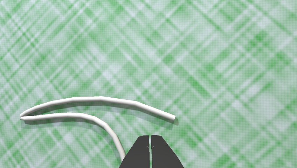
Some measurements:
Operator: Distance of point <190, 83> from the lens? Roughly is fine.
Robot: About 12 centimeters.
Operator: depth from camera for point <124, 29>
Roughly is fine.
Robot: About 13 centimeters.
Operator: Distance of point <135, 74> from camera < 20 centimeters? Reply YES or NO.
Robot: YES.
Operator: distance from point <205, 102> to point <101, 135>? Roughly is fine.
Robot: About 8 centimeters.
